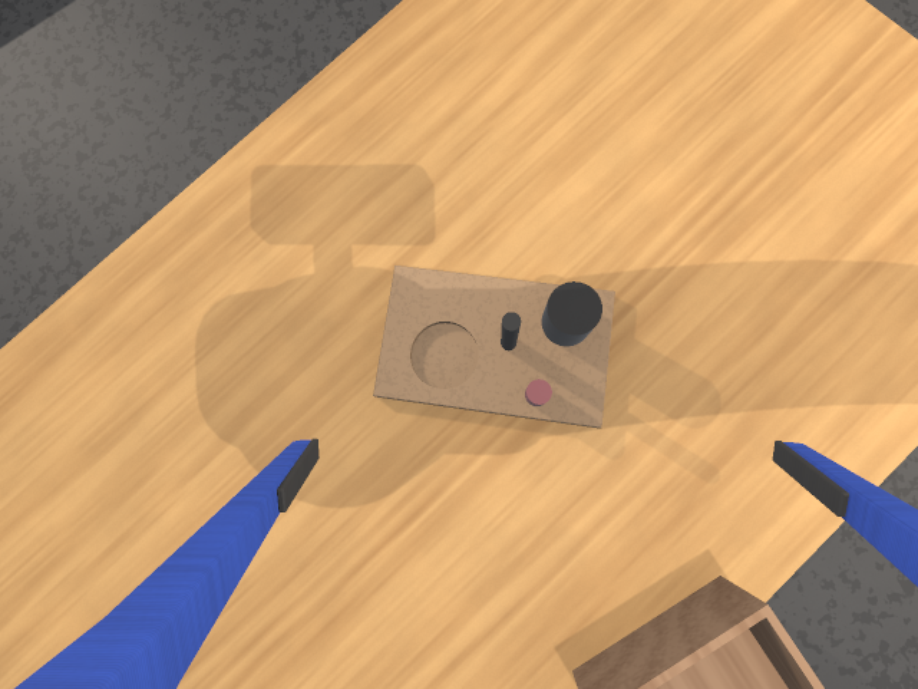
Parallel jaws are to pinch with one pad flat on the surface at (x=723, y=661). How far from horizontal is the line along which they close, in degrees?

90

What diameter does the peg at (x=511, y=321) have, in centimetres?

0.8

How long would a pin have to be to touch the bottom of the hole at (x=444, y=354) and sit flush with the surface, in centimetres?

0.5

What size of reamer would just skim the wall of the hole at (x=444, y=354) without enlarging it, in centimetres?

3.4

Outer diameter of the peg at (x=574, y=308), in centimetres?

2.4

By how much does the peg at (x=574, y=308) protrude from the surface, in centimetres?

3.0

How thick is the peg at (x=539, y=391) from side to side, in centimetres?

1.2

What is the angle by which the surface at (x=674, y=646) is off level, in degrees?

90

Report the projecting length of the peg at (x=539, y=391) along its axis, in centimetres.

1.6

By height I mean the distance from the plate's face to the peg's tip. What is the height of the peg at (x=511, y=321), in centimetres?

5.0

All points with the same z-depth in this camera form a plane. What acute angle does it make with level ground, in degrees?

11

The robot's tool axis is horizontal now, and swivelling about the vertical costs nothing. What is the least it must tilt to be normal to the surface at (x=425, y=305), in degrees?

90

